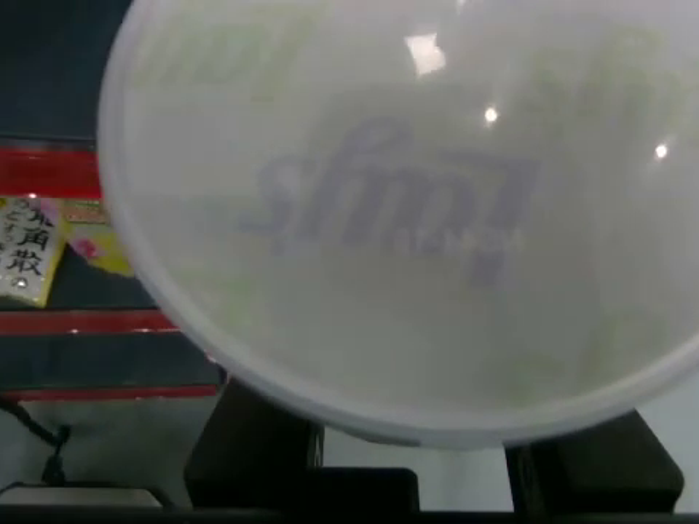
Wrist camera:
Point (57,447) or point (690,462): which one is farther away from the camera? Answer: point (690,462)
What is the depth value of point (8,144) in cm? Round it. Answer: 34 centimetres
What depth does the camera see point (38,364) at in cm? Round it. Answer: 103 centimetres
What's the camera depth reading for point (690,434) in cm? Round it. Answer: 139 centimetres
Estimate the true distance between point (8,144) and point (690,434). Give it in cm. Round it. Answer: 173 centimetres
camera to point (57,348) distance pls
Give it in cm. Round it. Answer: 105 centimetres
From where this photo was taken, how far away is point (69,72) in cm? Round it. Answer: 37 centimetres
